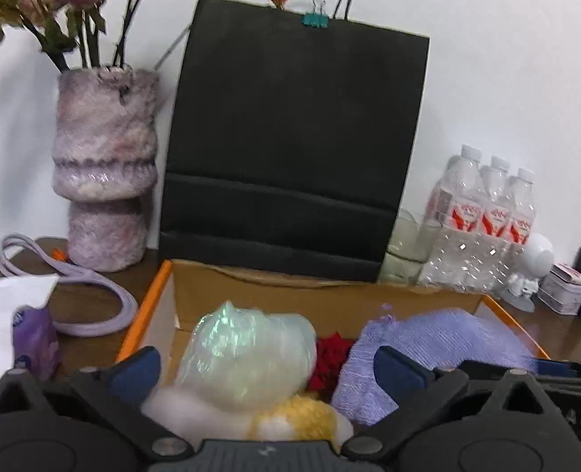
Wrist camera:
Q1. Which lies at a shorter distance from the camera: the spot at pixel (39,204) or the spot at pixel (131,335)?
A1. spot at pixel (131,335)

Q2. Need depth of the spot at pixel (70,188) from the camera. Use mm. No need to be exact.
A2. 303

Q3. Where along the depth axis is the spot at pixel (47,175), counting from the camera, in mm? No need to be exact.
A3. 412

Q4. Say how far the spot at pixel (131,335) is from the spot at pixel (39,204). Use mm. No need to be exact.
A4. 420

